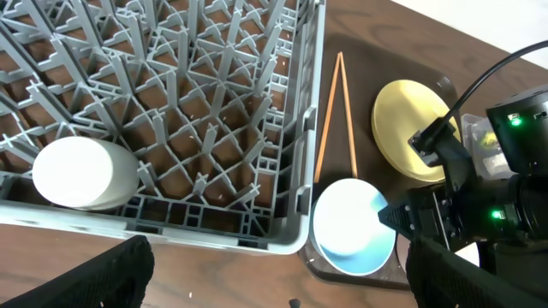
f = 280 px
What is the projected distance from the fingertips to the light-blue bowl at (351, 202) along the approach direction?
25.3 cm.
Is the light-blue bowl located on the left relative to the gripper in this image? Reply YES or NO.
NO.
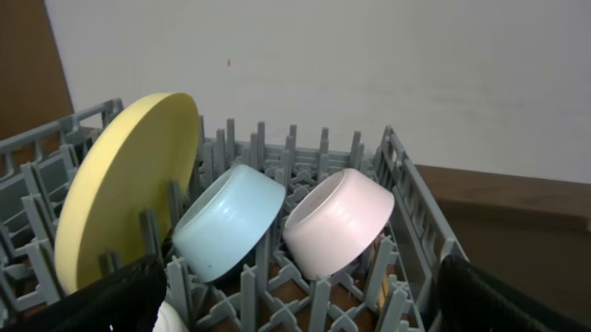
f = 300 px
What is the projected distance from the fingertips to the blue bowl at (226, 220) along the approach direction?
12.7 cm.
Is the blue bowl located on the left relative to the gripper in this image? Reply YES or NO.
YES.
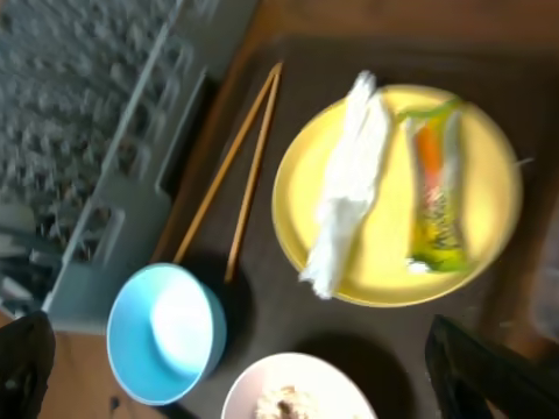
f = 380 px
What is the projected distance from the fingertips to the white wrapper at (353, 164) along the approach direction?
24.4 cm.
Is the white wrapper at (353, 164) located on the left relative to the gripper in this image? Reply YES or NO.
NO.
